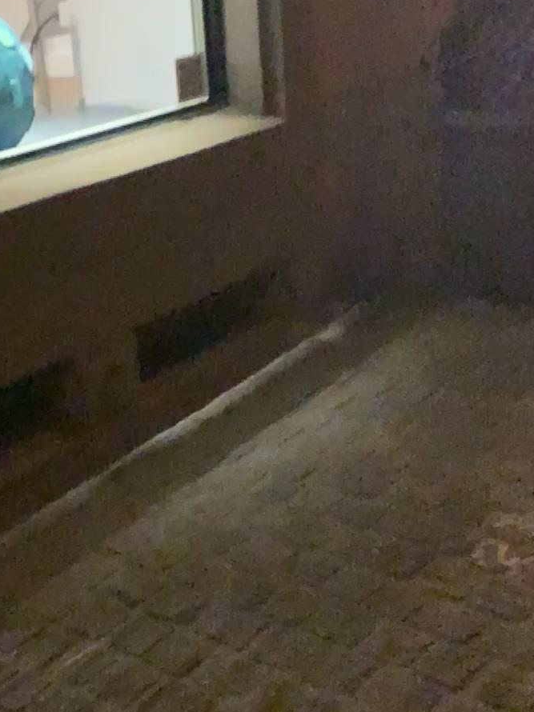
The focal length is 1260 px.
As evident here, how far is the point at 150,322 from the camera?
129 inches

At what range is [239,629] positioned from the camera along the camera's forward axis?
222cm

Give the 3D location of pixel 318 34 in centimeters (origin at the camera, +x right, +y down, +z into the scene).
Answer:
(14, -91, 360)

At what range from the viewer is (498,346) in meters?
3.27

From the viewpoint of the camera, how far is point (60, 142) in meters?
3.08

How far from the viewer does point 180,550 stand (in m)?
2.47

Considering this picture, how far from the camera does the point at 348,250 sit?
12.3 ft

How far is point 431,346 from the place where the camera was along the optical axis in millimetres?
3313

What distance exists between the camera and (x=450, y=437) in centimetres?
284

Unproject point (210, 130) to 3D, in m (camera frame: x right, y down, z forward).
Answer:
(-0.15, -0.58, 3.25)

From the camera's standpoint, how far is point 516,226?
3424 mm

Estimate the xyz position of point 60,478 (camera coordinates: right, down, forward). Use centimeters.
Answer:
(-45, 27, 274)
